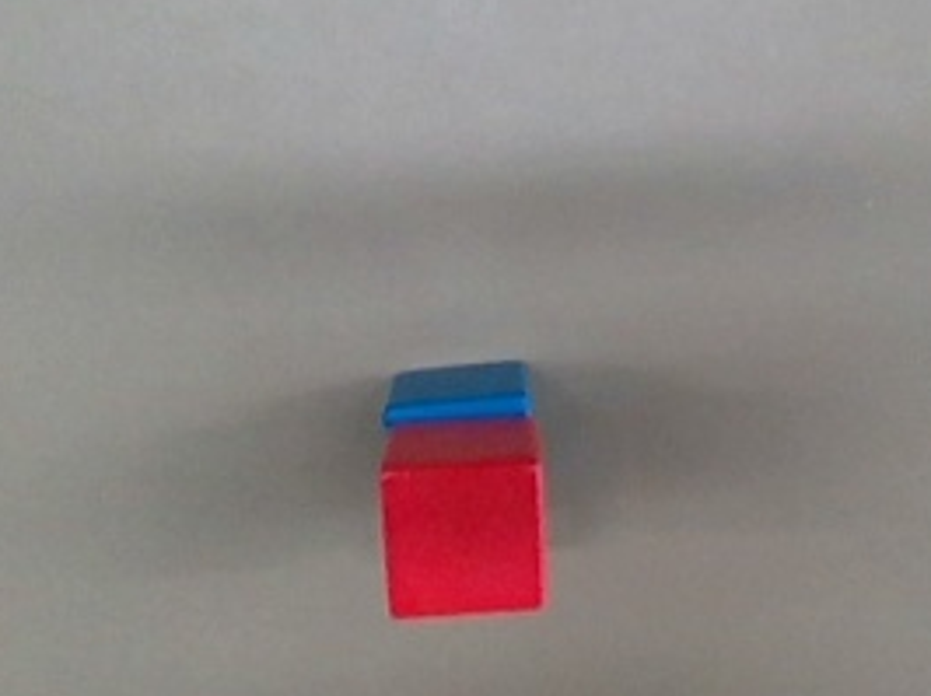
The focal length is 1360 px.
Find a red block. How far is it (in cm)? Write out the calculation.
Location: (460, 480)
Opposite edges: (458, 425), (468, 614)
Span in the image = sqrt((468 - 458)^2 + (614 - 425)^2) = 189 px
Real span: about 5.9 cm
Distance = focal length * real span / span in the image = 1360 * 5.9 / 189 = 42.5 cm
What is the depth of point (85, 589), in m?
0.510
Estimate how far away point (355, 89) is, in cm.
48.4
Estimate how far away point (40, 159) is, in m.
0.483
